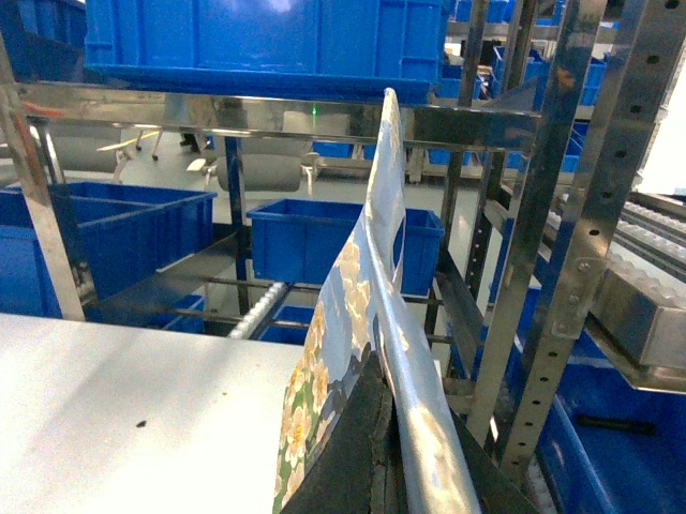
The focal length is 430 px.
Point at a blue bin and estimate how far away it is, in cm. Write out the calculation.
Position in the image: (306, 48)
Opposite edges: (86, 51), (442, 51)
Size in the image = 442 - 86 = 356 px
Real size: about 40.3 cm
Depth = focal length * real size / size in the image = 430 * 40.3 / 356 = 48.7 cm
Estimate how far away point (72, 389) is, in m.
0.55
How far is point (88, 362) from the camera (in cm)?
59.2
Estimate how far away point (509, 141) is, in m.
0.47
